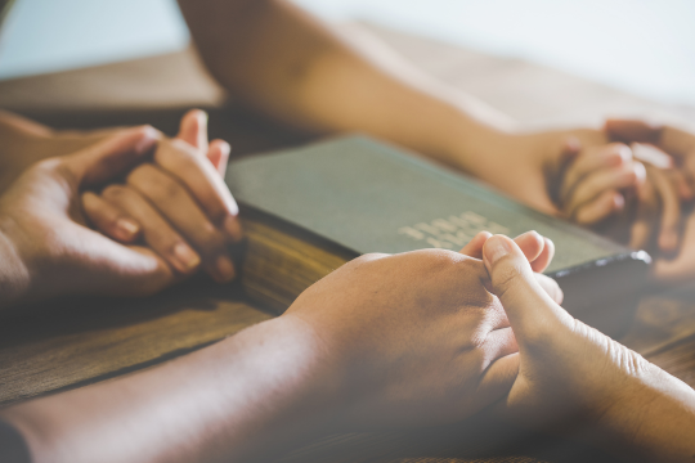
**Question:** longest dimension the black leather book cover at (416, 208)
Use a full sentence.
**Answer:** A ruler laid along the black leather book cover at (416, 208) would read about 20.0cm.

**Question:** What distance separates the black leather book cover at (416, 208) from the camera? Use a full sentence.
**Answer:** The range from the camera to the black leather book cover at (416, 208) is 35.3cm.

